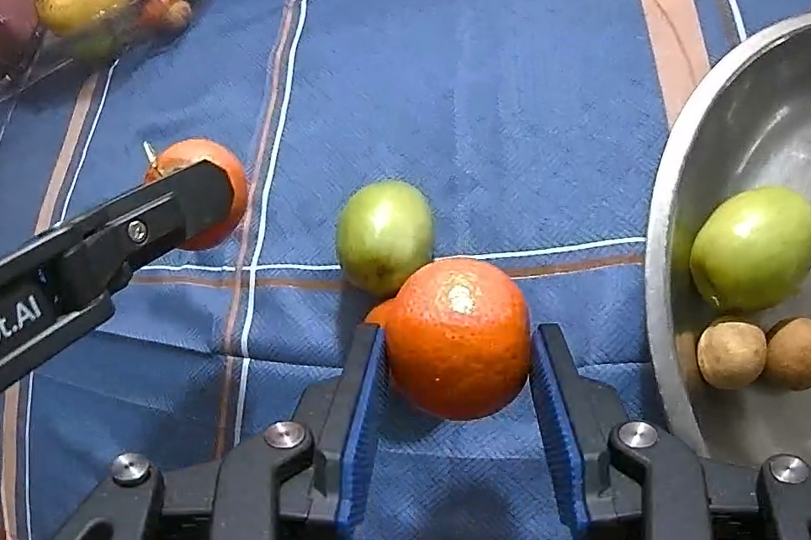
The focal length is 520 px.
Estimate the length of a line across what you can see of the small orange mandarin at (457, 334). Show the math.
Real span ≈ 3.9 cm
Edge pixels: (451, 259), (465, 419)
Span in pixels = √((465 − 451)² + (419 − 259)²) = 161 px
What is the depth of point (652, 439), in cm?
7.5
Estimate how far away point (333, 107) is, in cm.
25.6
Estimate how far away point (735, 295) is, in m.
0.143
